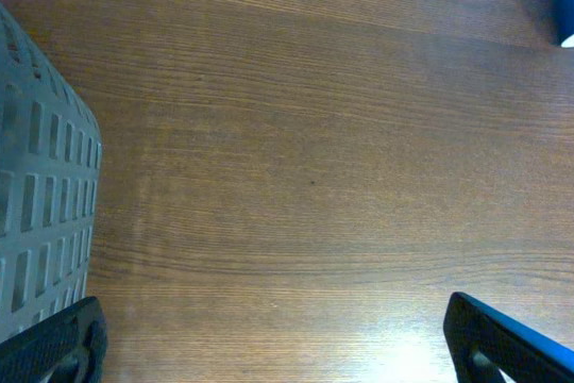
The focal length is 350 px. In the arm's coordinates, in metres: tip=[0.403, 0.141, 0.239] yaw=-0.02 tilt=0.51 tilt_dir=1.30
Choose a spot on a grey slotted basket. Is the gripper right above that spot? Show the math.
Grey slotted basket: pixel (19, 142)
Spot straight below the gripper: (241, 235)
Gap right in the image ≈ -0.104 m
Gap up in the image ≈ 0.057 m
Image right, in the arm's axes = (cos(yaw), sin(yaw)) = (cos(-0.02), sin(-0.02)) = (1.000, -0.020)
Image up, in the arm's axes = (-sin(yaw), cos(yaw)) = (0.020, 1.000)
Move = gap right · image right + gap up · image up = -0.104 · (1.000, -0.020) + 0.057 · (0.020, 1.000) = (-0.103, 0.059) m
Target = tip + move = (0.403, 0.141) + (-0.103, 0.059) = (0.300, 0.200) m
Distance to move = √((-0.103)² + 0.059²) = 0.119 m
Lined up (within 0.02 m)? 0.119 ≥ 0.02, so no
